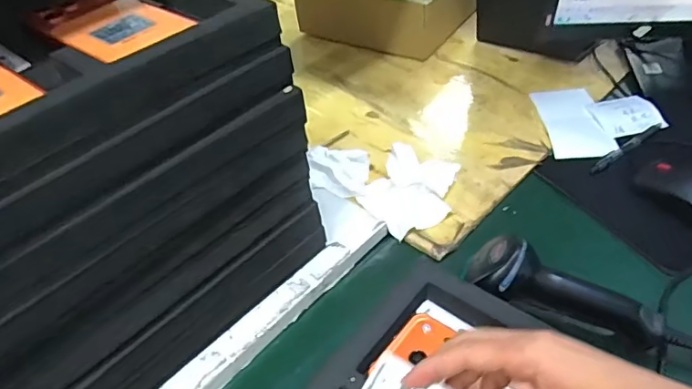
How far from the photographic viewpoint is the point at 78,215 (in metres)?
0.323

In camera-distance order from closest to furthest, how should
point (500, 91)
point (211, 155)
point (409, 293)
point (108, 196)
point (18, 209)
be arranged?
point (18, 209), point (108, 196), point (211, 155), point (409, 293), point (500, 91)

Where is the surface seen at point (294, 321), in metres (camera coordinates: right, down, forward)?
(-0.048, 0.122, 0.488)

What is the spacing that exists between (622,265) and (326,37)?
61.0cm

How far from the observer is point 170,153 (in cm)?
35.1

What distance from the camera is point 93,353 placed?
0.372 metres

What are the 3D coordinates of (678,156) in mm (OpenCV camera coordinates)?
(382, -44, 567)

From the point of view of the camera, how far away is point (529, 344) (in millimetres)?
284

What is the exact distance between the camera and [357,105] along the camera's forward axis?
2.432ft

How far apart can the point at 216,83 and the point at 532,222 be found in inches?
14.51

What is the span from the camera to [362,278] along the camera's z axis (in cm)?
51.0

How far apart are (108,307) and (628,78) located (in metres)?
0.718

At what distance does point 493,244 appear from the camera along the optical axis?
46.2 centimetres

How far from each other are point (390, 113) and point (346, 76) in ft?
0.399

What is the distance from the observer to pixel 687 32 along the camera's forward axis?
74.9 cm

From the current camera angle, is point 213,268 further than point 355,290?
No

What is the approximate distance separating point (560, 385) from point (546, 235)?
0.299 metres

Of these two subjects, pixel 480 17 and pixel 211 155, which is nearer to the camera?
pixel 211 155

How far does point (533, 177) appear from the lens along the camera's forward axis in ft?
1.981

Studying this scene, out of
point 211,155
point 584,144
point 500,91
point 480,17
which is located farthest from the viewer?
point 480,17

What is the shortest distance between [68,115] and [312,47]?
640mm

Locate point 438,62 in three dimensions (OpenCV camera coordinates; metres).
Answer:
(0.147, -0.206, 0.804)

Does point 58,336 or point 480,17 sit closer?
point 58,336
